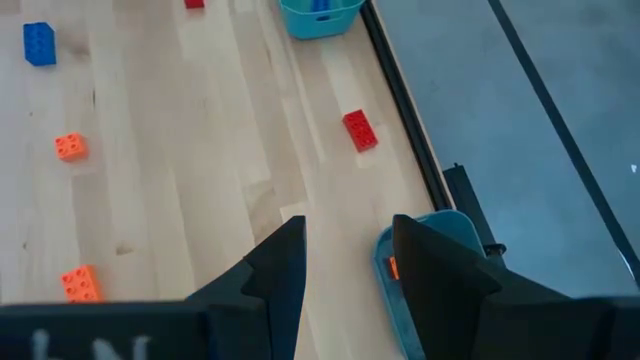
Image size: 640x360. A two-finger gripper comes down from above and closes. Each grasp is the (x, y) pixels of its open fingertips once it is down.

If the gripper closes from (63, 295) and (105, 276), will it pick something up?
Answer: Yes

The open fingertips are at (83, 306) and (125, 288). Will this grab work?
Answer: No

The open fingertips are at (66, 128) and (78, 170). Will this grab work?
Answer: Yes

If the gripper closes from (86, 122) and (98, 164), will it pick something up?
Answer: No

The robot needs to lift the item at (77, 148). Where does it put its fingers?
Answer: [[55, 154], [93, 143]]

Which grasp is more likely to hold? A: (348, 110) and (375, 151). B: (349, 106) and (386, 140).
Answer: A

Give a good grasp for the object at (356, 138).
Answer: [[346, 111], [372, 154]]

